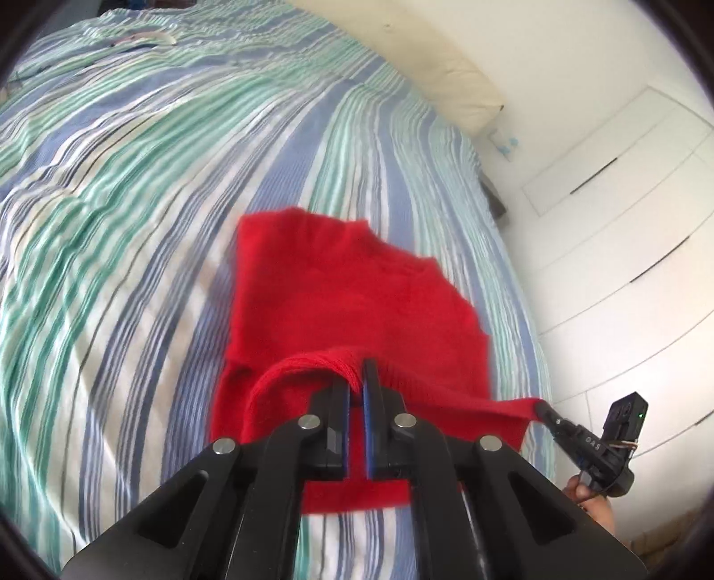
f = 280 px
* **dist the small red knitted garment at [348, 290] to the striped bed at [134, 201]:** 246mm
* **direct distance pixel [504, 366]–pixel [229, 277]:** 486mm
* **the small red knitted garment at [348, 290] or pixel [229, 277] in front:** pixel [229, 277]
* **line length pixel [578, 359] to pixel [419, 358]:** 1212mm
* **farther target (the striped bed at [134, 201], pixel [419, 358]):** pixel [419, 358]
